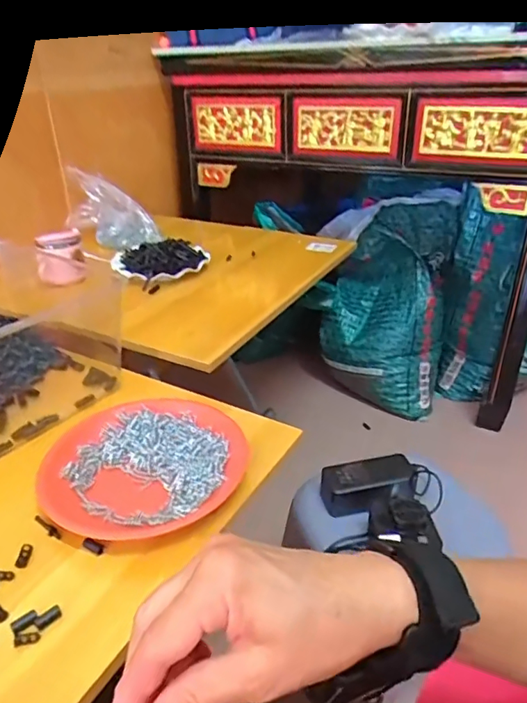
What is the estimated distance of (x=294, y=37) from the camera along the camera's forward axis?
44.20 inches

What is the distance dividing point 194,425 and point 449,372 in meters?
1.14

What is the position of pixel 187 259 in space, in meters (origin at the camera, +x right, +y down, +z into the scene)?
(-0.143, -0.172, 0.955)

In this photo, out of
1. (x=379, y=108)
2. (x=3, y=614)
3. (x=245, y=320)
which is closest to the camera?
(x=3, y=614)

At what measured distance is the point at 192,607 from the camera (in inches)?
8.83

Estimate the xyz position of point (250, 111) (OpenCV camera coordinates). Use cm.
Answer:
(-3.1, -57.2, 121.1)

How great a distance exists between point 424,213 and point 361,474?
2.922ft

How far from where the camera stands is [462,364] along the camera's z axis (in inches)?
57.48

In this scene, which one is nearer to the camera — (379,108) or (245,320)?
(379,108)

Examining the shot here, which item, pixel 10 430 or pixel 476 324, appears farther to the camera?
pixel 476 324

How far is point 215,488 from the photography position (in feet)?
1.55

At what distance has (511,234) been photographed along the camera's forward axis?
1185mm

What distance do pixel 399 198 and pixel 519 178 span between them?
1.003 ft

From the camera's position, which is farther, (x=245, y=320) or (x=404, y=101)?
(x=245, y=320)

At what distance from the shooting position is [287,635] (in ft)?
0.73

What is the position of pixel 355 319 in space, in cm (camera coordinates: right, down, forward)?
(26.0, -8.9, 143.6)

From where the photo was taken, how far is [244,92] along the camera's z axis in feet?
3.90

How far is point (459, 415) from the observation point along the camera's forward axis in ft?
5.03

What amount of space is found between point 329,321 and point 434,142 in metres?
0.54

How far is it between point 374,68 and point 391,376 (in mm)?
759

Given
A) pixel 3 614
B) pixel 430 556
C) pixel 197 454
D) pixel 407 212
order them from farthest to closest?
pixel 407 212
pixel 197 454
pixel 3 614
pixel 430 556

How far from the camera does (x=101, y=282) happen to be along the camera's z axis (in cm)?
83.5

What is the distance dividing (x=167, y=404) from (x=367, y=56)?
748 millimetres
